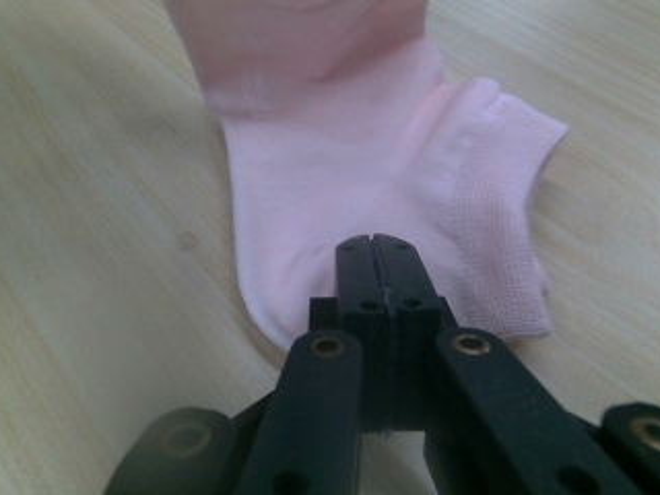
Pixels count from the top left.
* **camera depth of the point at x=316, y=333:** 7 cm.
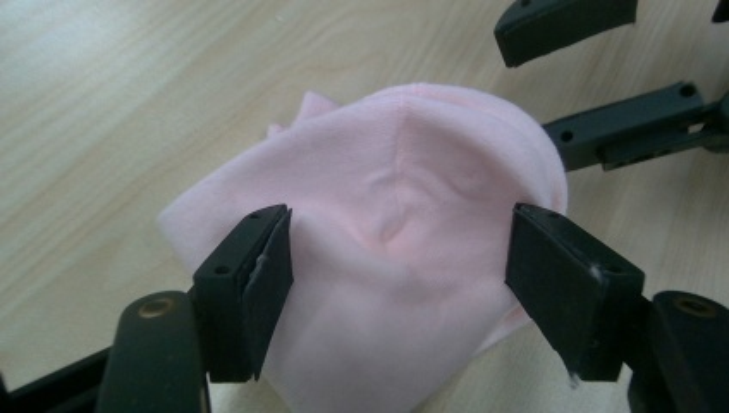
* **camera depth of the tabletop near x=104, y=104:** 13 cm.
